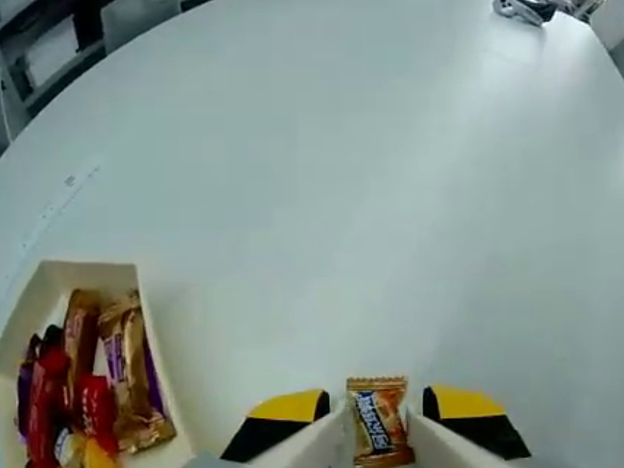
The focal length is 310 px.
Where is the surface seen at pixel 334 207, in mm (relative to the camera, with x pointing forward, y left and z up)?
(192, -14, 16)

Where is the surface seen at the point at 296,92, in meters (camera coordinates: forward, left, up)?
(0.281, 0.020, 0.138)

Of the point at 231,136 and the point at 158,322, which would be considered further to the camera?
the point at 231,136

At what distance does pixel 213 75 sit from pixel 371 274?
327mm

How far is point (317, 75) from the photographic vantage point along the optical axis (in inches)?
11.83

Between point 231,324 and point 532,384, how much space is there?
164 mm

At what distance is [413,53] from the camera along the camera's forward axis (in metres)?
0.325

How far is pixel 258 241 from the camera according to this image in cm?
18.5

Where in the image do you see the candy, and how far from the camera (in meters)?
(378, 422), 0.112 meters

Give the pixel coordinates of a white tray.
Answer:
[8,328]

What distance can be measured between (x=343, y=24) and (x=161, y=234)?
1.389ft

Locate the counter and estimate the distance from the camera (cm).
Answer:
(365, 168), 20.9 cm

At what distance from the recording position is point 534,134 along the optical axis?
0.220m

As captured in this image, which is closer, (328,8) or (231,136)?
(231,136)

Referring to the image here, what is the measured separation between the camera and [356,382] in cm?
12.6

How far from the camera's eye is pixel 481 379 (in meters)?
0.121

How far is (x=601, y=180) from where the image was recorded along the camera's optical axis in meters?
0.184

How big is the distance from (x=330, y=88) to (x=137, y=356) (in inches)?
10.76

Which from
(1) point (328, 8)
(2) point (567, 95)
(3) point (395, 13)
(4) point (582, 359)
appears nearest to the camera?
(4) point (582, 359)

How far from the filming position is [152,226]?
0.205 m
